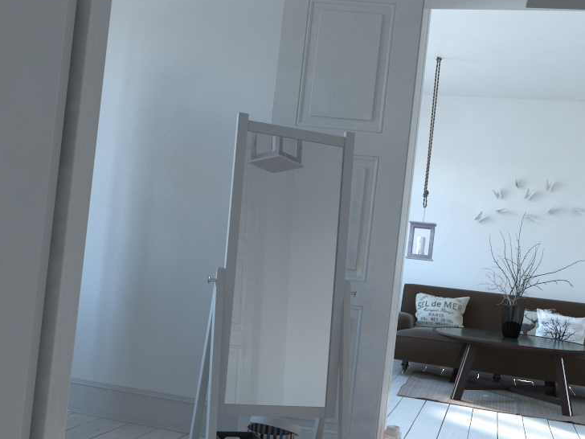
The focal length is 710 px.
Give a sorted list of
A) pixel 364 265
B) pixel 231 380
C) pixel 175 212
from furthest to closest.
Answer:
1. pixel 175 212
2. pixel 364 265
3. pixel 231 380

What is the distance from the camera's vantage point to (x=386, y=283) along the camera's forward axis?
3373 millimetres

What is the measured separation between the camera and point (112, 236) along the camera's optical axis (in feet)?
12.8

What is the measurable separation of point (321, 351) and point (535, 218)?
194 inches

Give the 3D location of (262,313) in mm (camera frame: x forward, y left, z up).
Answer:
(2699, 115, -357)

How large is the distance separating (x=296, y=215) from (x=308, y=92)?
0.92 metres

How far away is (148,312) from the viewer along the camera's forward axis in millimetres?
3803

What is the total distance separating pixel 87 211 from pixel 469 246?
673 centimetres

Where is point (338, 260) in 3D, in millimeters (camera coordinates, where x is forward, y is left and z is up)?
(2817, -183, -161)

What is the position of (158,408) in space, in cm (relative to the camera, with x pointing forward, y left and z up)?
(373, 71, -99)

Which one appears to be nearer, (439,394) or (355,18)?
(355,18)

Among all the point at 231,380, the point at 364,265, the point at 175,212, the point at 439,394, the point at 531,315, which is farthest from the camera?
the point at 531,315

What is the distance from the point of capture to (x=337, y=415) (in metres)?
3.36

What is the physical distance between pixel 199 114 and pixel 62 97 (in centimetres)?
305

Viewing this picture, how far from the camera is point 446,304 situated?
6.82 meters

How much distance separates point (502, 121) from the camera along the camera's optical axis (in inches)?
286

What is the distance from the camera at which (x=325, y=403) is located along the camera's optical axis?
2743 mm

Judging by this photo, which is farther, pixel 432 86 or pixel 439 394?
pixel 432 86

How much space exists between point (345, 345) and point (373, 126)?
3.83ft

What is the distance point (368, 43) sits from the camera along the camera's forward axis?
11.4ft

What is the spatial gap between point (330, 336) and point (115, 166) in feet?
5.78

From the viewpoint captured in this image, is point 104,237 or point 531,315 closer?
point 104,237

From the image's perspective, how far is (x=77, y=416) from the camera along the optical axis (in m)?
3.77
